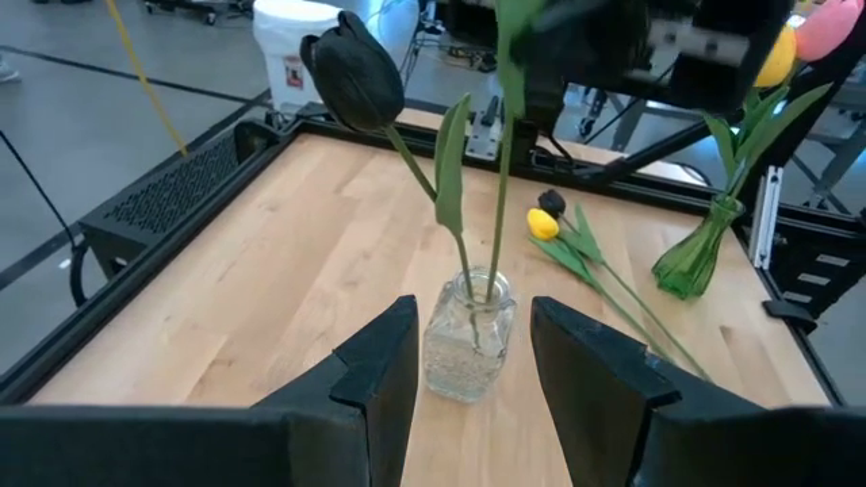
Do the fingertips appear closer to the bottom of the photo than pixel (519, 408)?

no

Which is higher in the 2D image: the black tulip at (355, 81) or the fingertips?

the black tulip at (355, 81)

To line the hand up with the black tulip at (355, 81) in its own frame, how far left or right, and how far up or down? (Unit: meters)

0.043 to the left, then 0.058 up

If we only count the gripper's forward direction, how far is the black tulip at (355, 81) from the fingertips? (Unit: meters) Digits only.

0.089

